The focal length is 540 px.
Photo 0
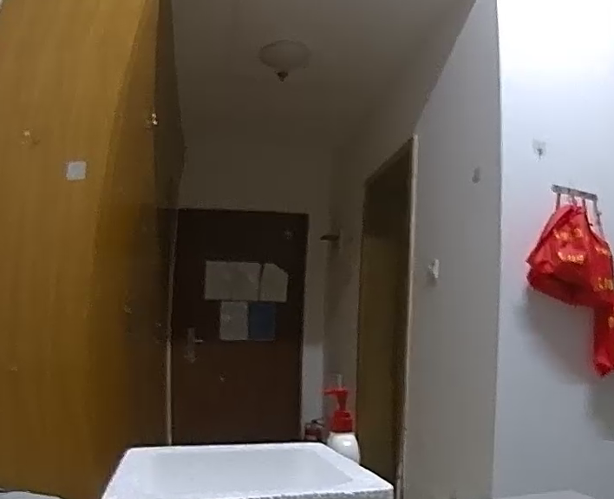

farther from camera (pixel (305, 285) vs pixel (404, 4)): pixel (305, 285)
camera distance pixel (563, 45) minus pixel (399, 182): -0.95 metres
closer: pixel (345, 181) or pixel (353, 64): pixel (353, 64)
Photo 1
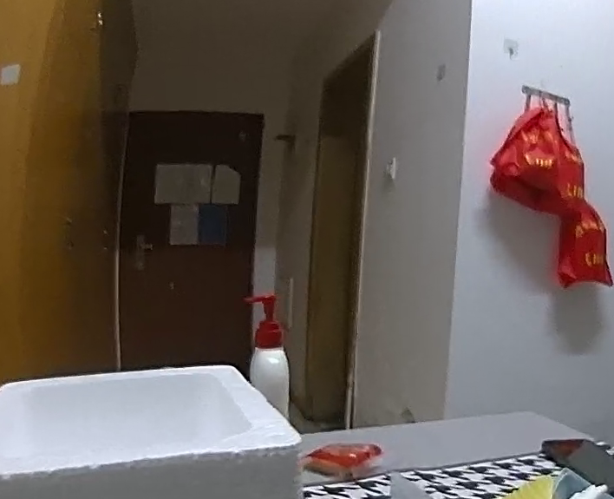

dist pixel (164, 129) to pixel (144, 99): 0.31 metres
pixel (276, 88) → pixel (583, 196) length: 3.02 metres
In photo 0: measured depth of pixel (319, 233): 4.36 metres
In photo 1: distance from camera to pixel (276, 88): 4.16 metres
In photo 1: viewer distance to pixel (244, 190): 4.11 metres
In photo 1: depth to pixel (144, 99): 3.92 metres
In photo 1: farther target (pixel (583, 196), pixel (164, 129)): pixel (164, 129)
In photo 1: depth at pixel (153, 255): 3.94 metres
